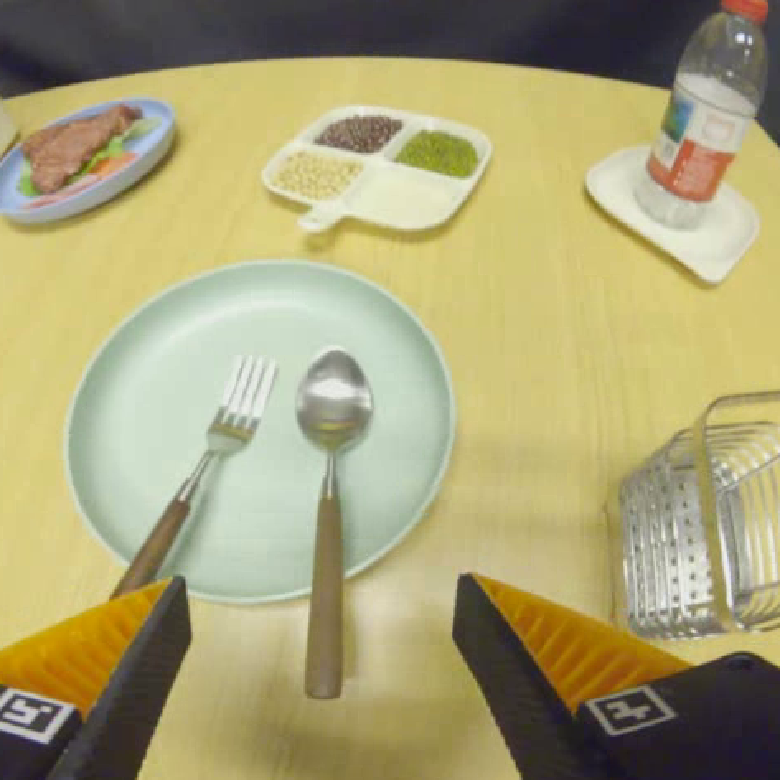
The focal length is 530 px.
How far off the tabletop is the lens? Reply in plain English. The lens's height over the tabletop is 254mm.
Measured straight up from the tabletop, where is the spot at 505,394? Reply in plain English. Measured up from the tabletop, the spot at 505,394 is at 0mm.
